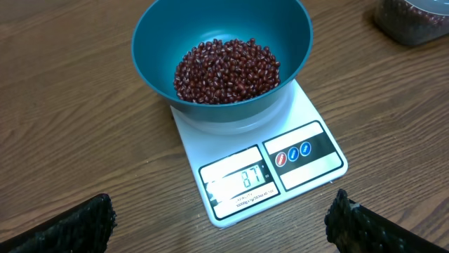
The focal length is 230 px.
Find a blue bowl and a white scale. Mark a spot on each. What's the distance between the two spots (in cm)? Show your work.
Blue bowl: at (178, 24), depth ≈ 26.3 cm
White scale: at (264, 157), depth ≈ 23.7 cm
Difference in the image plane ≈ 17.8 cm
Depth difference = 26.3 - 23.7 = 2.6 cm
Straight-line distance = sqrt(difference in the image plane^2 + depth difference^2) = sqrt(17.8^2 + 2.6^2) = 18.0 cm
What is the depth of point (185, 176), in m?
0.254
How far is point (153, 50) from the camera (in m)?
0.242
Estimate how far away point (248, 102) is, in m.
0.171
